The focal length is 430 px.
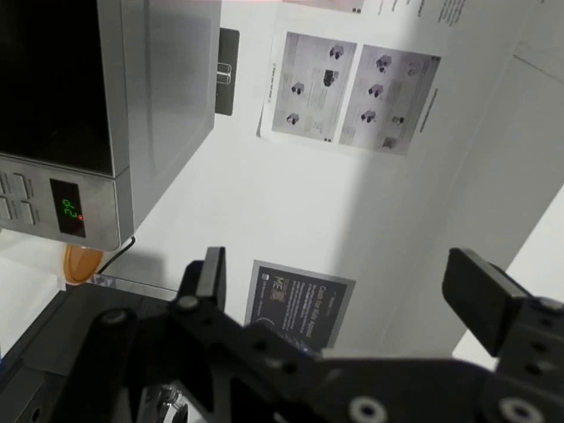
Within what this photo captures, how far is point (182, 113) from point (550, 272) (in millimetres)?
464

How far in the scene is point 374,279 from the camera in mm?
932

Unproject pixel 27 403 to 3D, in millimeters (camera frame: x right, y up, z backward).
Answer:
(-374, -282, -613)

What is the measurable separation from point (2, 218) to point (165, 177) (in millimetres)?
159

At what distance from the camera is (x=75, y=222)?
35.7cm

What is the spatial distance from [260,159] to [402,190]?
10.62 inches

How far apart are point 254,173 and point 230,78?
186mm

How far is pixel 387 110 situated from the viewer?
2.406ft

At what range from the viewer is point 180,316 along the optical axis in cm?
11.0

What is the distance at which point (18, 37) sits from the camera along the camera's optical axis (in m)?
0.274

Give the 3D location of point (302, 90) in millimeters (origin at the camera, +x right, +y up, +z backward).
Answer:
(35, 206, -736)

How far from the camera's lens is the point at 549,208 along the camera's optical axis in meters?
0.483

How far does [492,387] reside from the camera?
0.080 meters

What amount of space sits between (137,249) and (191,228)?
6.25 inches

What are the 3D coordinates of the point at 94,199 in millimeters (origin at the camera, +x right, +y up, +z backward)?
(-151, 10, -339)

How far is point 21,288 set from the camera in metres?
0.681

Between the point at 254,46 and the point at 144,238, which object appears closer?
the point at 254,46

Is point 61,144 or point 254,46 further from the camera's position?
point 254,46

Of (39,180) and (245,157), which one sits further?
(245,157)

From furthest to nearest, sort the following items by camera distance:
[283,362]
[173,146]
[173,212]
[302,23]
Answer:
[173,212] → [302,23] → [173,146] → [283,362]

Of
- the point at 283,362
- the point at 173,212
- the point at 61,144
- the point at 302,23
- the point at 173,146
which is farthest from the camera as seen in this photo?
the point at 173,212

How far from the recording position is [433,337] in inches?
28.96

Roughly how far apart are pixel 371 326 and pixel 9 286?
0.743 metres
